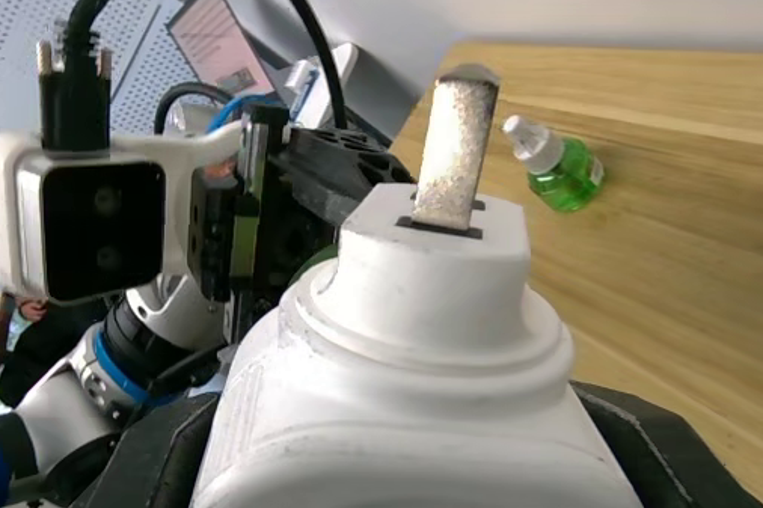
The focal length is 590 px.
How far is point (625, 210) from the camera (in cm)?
38.5
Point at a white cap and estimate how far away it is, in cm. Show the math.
Location: (533, 140)
Opposite edges: (508, 118), (555, 165)
Size in the image = sqrt((555 - 508)**2 + (165 - 118)**2) = 66 px
Real size ~ 4.4 cm
Distance from the camera = focal length * real size / size in the image = 590 * 4.4 / 66 = 39.3 cm
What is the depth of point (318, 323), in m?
0.070
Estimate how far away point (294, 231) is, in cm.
18.3
